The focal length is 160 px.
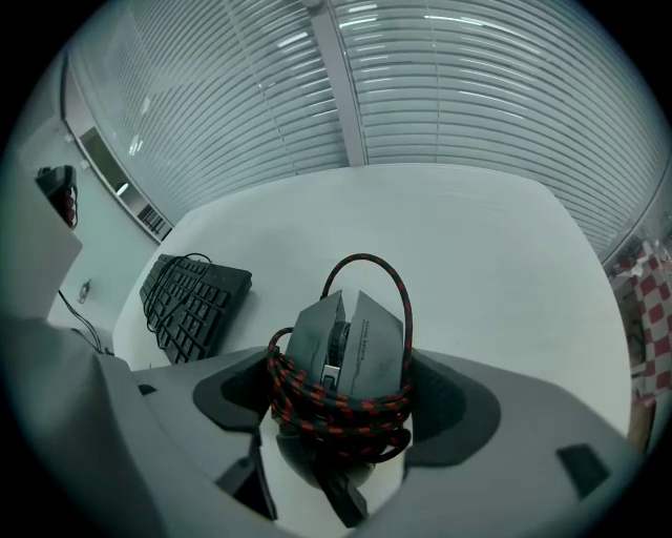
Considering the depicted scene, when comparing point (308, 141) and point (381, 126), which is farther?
point (308, 141)

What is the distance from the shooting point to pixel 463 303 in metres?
0.117

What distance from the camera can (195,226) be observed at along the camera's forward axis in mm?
386

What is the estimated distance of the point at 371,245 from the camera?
6.96 inches

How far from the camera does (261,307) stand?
0.165m

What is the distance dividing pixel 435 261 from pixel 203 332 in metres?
0.256

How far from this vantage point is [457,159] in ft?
0.804

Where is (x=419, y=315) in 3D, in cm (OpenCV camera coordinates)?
(7.0, 4.1, 12.3)

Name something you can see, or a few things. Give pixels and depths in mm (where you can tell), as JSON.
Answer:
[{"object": "desk", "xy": [452, 232], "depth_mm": 160}, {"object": "black keyboard", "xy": [196, 299], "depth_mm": 161}, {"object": "red-and-black braided cable", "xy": [338, 409]}, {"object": "mouse", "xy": [352, 337]}]

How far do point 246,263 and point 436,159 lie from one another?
409mm

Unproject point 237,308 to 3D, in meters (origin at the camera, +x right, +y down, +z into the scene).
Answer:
(-0.113, 0.046, 0.161)

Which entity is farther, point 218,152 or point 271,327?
point 218,152

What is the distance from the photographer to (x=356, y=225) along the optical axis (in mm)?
200

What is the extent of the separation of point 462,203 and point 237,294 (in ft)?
1.036

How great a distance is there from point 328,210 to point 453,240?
0.174 m

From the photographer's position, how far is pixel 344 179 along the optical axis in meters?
0.279

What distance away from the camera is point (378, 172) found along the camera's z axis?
271 mm

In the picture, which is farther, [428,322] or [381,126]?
[381,126]
